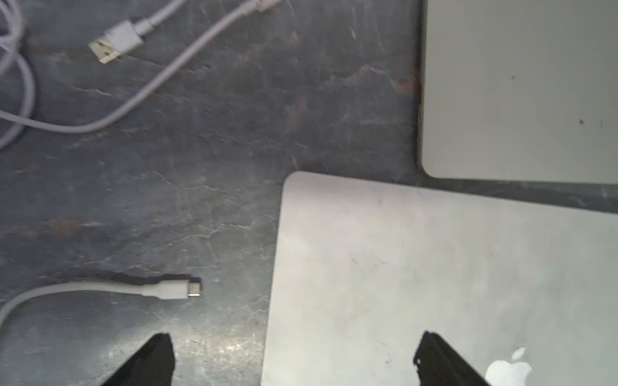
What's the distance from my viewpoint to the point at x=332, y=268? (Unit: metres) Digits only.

0.185

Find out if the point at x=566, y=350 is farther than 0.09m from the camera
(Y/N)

Y

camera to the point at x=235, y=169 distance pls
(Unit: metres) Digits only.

0.190

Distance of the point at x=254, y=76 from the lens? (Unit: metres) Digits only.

0.188

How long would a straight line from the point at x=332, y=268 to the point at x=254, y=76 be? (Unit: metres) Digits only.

0.121

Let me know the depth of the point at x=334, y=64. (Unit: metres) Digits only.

0.192

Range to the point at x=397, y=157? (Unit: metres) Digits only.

0.198

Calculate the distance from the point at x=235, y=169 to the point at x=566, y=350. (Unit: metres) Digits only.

0.229

